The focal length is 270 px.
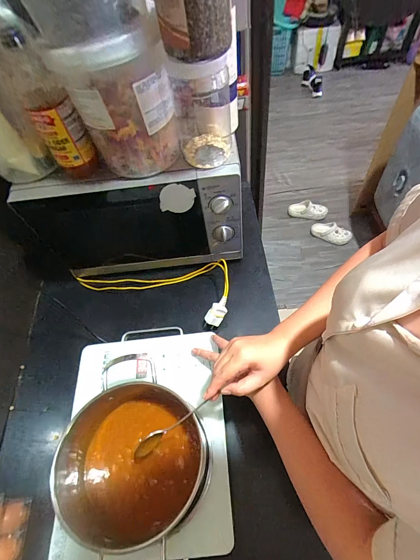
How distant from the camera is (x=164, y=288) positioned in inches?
27.76

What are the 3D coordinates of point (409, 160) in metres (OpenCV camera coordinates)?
(0.761, -0.437, 1.058)

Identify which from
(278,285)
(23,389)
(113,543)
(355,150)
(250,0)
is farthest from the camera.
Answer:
(355,150)

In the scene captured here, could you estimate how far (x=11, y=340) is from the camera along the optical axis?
0.619 meters

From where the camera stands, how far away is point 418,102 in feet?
4.040

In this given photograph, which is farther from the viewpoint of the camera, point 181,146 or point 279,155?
point 279,155

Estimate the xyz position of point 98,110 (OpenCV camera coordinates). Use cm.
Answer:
(-15.8, -23.4, 44.4)

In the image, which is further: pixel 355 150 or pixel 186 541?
pixel 355 150

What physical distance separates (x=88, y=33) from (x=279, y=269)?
1411 millimetres

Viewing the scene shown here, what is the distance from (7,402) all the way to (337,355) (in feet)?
2.205

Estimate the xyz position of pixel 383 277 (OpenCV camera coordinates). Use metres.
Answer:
(0.153, 0.000, 0.230)

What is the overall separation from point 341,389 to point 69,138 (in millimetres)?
552

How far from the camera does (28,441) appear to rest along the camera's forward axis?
54.3 cm

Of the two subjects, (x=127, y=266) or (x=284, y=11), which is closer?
(x=127, y=266)

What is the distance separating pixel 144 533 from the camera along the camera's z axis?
0.341 meters

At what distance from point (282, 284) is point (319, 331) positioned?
4.118 ft

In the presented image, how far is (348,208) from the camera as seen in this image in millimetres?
1781

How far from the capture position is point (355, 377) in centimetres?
21.3

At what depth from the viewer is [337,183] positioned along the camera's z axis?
197.4 cm

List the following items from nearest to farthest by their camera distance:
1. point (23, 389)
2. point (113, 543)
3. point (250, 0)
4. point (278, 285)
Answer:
point (113, 543), point (250, 0), point (23, 389), point (278, 285)

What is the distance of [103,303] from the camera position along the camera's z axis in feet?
2.272

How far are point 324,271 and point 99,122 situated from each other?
4.753 ft

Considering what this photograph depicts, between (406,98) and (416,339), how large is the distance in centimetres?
146.5
